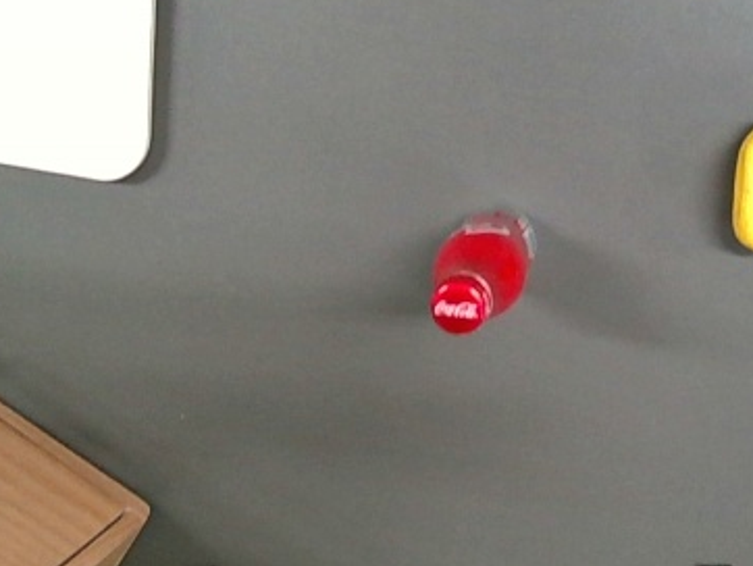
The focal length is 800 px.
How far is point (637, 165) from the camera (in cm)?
53.0
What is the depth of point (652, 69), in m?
0.514
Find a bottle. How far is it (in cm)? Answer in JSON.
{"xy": [481, 265], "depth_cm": 40.0}
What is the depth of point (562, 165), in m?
0.535
